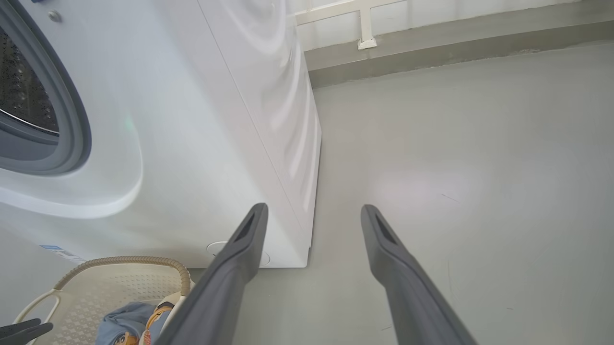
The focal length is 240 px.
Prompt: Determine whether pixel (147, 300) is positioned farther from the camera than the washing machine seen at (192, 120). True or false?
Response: True.

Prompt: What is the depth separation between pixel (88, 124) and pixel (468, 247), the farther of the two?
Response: My estimate is 5.7 inches.

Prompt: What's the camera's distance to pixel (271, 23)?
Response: Close to 13.5 inches.

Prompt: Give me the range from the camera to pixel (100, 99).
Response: About 8.6 inches from the camera.

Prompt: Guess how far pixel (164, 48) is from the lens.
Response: Close to 6.4 inches.

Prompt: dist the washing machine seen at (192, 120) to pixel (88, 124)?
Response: Straight line: 5.6 inches.

